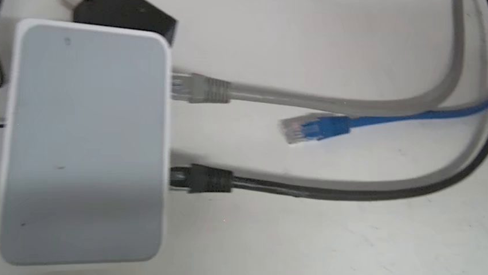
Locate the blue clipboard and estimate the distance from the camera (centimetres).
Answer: I don't see a blue clipboard.
Grasp planning: width of the switch seen at column 85, row 145? Reply in plain English.
Answer: The switch seen at column 85, row 145 has a width of 7.0 centimetres.
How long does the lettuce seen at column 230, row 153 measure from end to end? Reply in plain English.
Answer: I can't spot any lettuce.
